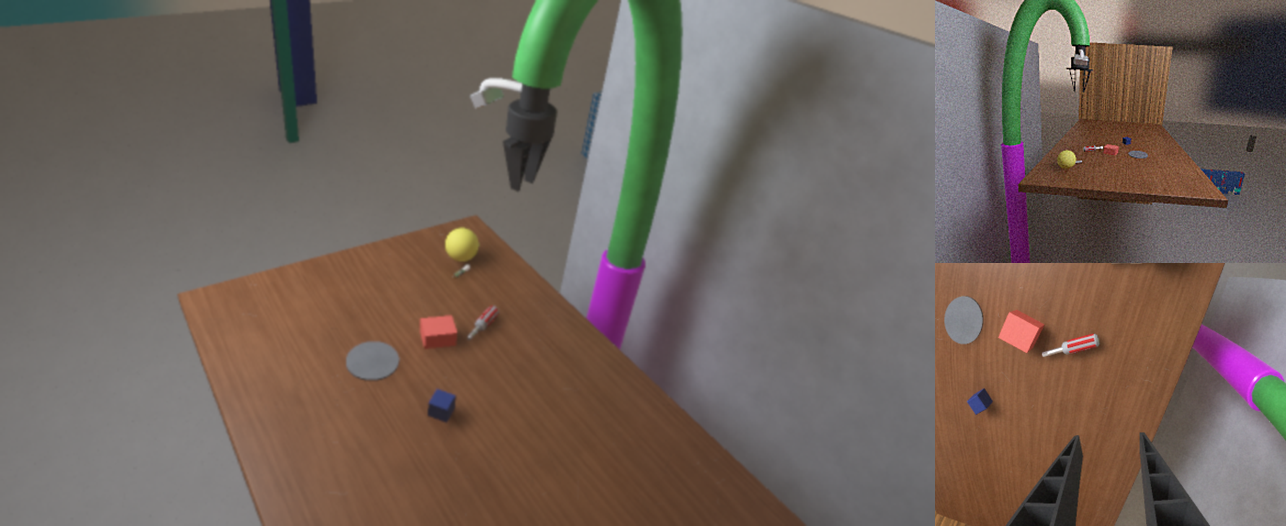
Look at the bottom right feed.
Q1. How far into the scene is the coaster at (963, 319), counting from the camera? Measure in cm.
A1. 34.7cm

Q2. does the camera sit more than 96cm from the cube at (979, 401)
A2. no

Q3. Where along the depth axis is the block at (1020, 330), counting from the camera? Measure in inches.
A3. 13.1in

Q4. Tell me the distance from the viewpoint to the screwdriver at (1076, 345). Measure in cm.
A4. 35.3cm

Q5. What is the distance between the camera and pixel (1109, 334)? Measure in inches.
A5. 14.4in

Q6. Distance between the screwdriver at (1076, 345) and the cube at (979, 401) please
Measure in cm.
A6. 20.6cm

